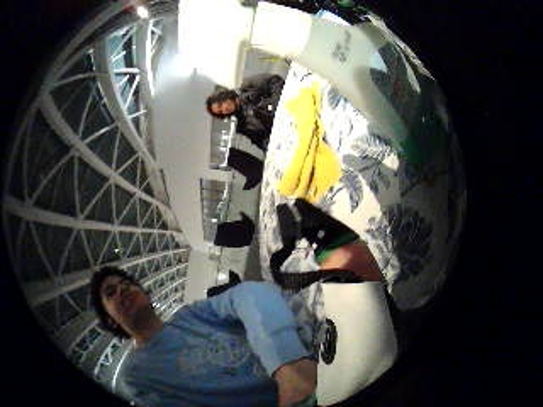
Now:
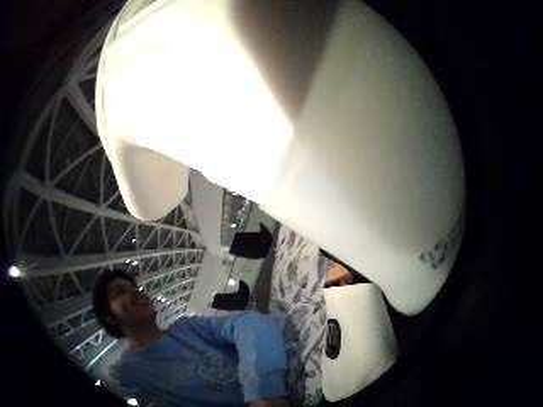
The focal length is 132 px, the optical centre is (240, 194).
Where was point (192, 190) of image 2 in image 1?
[168, 189]
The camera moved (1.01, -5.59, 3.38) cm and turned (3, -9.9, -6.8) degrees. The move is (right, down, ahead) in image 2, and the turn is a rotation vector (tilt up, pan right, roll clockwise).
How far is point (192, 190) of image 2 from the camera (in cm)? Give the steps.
Same point in image 1: (168, 189)
Lens distortion: too large to triangulate
Estimated depth ≈ 591.2 cm
